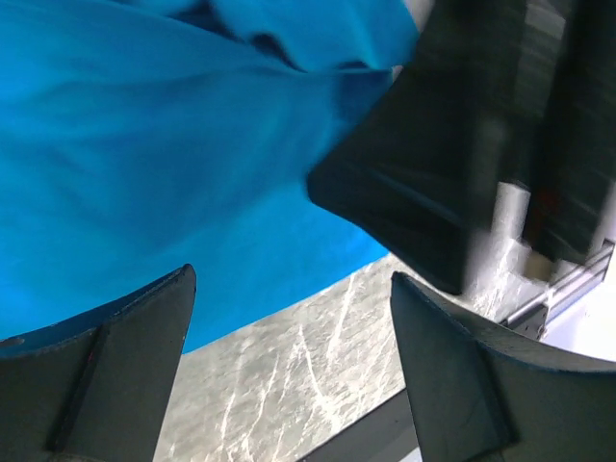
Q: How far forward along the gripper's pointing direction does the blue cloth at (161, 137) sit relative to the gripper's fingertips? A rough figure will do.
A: 6 cm.
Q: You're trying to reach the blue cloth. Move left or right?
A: Left.
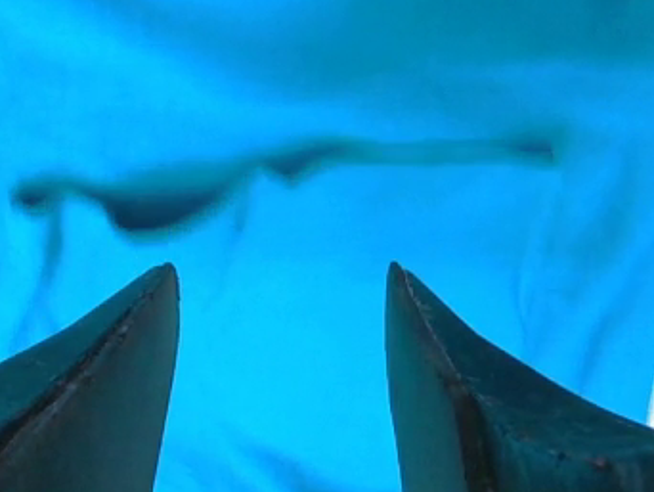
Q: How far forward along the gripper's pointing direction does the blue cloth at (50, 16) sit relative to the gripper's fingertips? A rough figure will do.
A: 6 cm.
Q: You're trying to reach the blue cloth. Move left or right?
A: Left.
